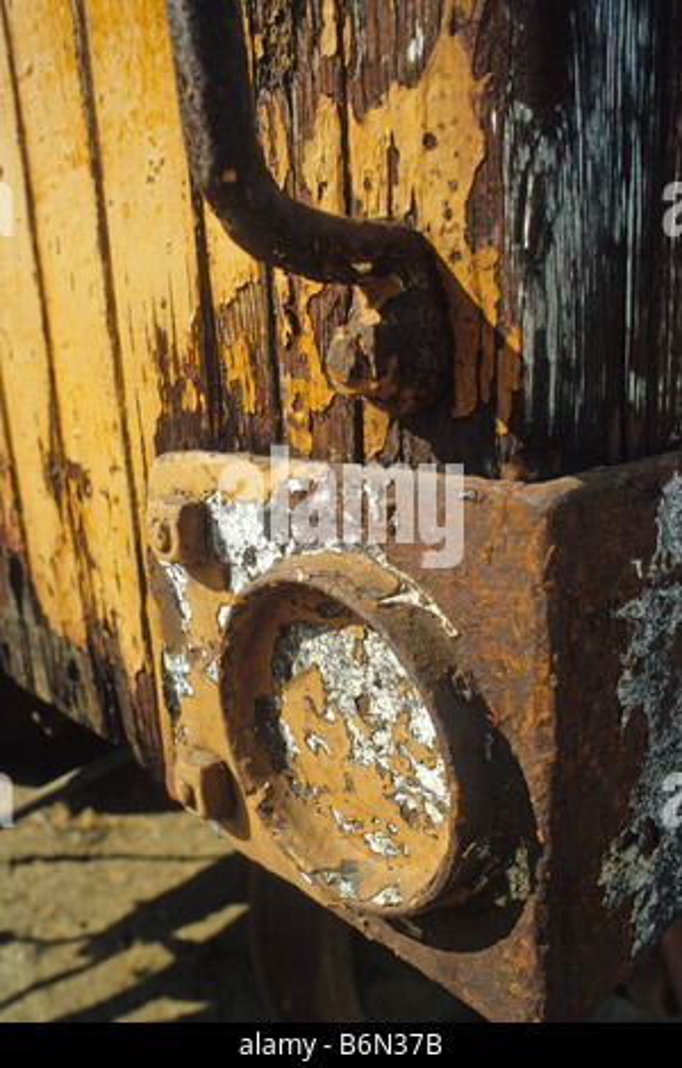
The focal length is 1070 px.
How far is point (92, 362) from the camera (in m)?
0.641
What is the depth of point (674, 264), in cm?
45.2
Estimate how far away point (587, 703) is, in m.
0.429
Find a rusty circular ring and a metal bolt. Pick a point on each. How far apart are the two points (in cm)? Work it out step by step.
Rusty circular ring: at (435, 694), depth ≈ 42.7 cm
Metal bolt: at (203, 785), depth ≈ 56.8 cm
Offset in the image plane ≈ 13.1 cm
Depth offset = 56.8 - 42.7 = 14.1 cm
Total distance = √(offset in the image plane² + depth offset²) = √(13.1² + 14.1²) = 19.2 cm
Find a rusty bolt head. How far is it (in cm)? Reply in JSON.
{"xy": [392, 353], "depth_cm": 42.3}
